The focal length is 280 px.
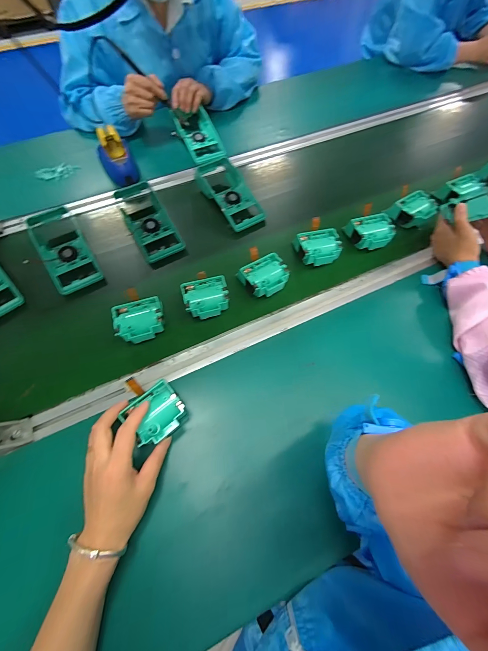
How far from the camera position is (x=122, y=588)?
323 mm

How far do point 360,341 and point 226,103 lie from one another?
2.505 feet

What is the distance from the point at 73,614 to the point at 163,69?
1100 millimetres

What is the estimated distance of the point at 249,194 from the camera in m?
0.627

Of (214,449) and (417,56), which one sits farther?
(417,56)

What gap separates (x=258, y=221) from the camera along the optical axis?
61.2cm

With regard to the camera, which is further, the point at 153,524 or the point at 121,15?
the point at 121,15

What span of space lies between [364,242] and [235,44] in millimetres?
733

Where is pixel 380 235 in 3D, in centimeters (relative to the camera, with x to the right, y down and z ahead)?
(26.6, -17.6, 55.2)

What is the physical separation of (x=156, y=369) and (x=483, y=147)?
1.821 m

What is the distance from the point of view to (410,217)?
57.4cm

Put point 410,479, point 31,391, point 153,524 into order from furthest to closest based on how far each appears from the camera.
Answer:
point 31,391
point 153,524
point 410,479

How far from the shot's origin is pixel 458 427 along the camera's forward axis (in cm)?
12.8

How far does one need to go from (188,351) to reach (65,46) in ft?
2.808

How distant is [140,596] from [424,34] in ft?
4.868

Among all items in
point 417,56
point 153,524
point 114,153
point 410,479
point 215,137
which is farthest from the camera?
point 417,56

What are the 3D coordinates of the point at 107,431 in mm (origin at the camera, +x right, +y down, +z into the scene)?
(-168, 130, 350)

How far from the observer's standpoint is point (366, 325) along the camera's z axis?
501mm

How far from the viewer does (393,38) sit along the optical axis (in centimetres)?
94.1

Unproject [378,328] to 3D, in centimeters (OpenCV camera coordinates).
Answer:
(23.6, 0.6, 49.7)

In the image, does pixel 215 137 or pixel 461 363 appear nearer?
pixel 461 363

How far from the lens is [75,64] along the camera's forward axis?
73.2cm

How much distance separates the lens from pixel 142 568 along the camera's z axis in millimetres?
335
